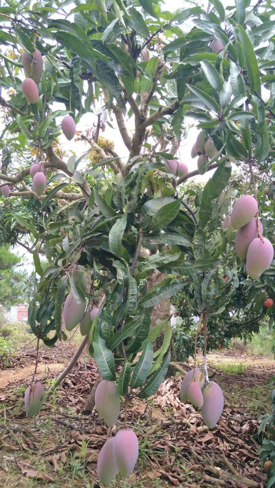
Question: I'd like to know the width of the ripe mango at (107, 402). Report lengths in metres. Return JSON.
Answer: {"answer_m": 0.06}

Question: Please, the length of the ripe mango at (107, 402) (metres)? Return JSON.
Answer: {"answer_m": 0.12}

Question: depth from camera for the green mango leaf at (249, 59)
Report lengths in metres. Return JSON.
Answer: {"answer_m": 1.32}

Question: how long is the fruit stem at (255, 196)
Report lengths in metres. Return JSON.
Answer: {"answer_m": 0.25}

